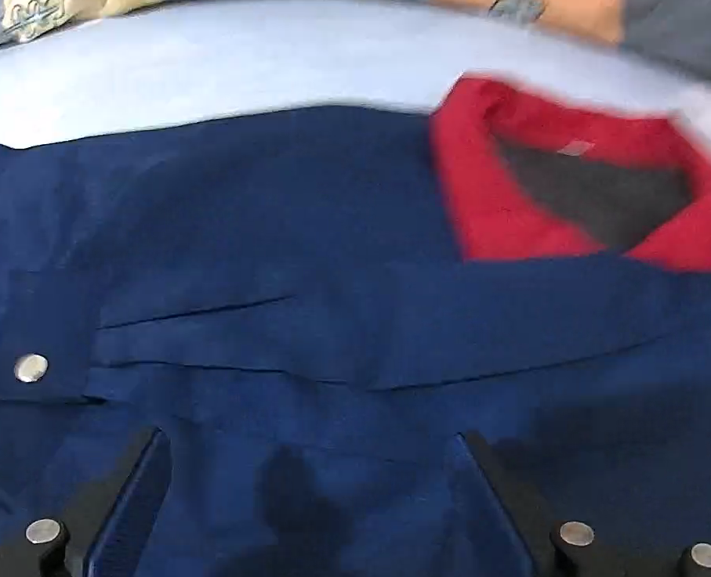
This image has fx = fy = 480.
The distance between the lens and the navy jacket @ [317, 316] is 18.2 cm.
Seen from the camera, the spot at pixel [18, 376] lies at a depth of 17.4 cm.
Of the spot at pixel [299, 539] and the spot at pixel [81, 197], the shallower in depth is the spot at pixel [299, 539].
